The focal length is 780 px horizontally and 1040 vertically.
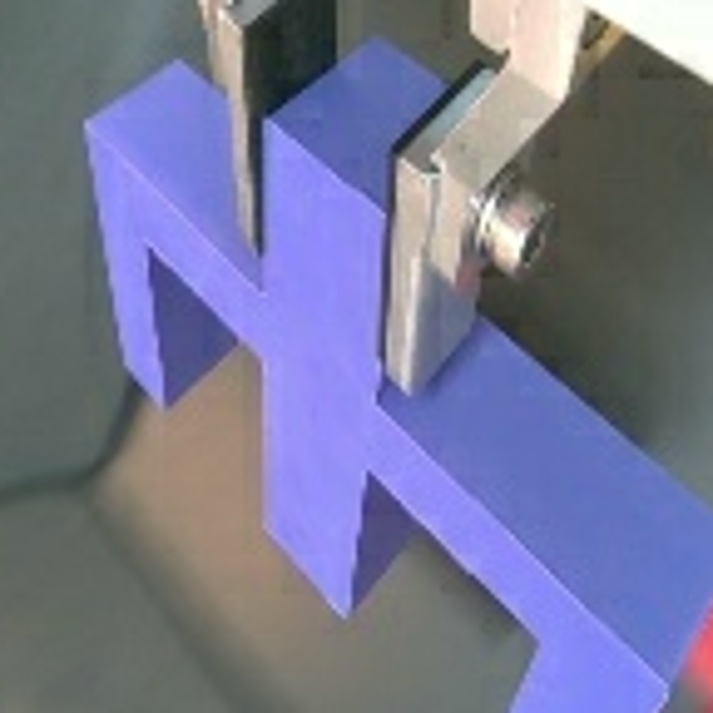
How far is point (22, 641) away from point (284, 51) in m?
0.44

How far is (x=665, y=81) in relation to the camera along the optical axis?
392 millimetres

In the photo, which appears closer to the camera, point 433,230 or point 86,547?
point 433,230

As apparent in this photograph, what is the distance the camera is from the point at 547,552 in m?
0.13

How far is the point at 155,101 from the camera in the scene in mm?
185

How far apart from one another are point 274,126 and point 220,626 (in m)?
0.40

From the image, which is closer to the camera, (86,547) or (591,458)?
(591,458)

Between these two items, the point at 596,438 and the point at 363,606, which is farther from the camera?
the point at 363,606

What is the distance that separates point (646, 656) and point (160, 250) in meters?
0.12

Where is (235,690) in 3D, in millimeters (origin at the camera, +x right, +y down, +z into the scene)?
(-79, 163, 486)

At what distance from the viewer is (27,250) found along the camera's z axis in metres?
0.47

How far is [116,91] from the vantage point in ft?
1.50

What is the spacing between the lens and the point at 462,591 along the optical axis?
1.403 ft

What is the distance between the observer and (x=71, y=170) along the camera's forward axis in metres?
0.46

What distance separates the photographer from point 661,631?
0.13 metres

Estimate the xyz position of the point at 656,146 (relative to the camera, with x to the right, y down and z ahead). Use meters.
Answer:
(0.146, -0.077, 0.393)

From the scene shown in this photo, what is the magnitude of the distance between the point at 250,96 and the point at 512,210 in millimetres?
51

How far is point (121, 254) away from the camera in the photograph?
200 mm

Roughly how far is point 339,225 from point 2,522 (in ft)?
1.52

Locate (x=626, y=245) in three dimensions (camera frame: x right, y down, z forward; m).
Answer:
(0.134, -0.041, 0.398)

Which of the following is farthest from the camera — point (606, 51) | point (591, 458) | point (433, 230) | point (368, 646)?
point (368, 646)

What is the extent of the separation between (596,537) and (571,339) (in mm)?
283

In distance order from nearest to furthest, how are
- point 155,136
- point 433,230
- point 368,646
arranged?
point 433,230, point 155,136, point 368,646
